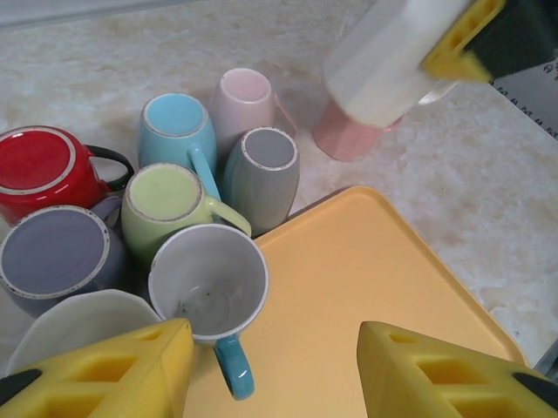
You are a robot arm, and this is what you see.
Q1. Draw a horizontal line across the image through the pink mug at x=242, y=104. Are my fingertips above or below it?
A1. below

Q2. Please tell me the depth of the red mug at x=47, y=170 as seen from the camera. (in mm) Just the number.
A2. 275

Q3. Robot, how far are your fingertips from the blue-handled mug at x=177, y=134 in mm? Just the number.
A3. 241

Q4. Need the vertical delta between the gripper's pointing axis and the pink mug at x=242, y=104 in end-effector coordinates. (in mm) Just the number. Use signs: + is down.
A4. -20

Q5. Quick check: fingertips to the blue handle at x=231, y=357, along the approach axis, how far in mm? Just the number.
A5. 93

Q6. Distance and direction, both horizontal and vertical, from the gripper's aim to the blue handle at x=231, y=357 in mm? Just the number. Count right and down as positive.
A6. [-29, +115]

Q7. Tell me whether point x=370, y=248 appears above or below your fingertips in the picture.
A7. above

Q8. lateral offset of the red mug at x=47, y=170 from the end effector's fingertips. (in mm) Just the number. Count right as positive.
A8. -185

